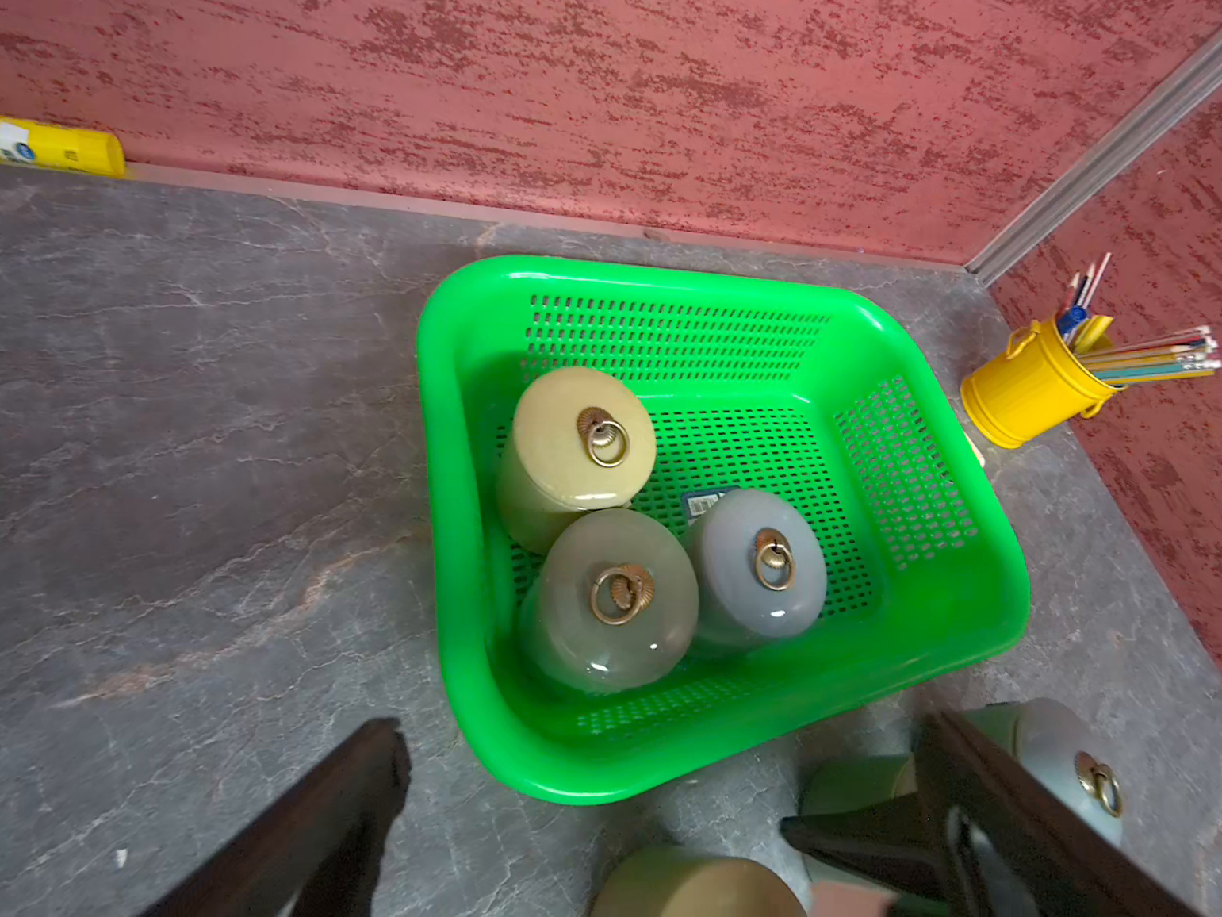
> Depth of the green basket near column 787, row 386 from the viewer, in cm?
Approx. 48.9 centimetres
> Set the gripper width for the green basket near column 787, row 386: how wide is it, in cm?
Approx. 26.6 centimetres
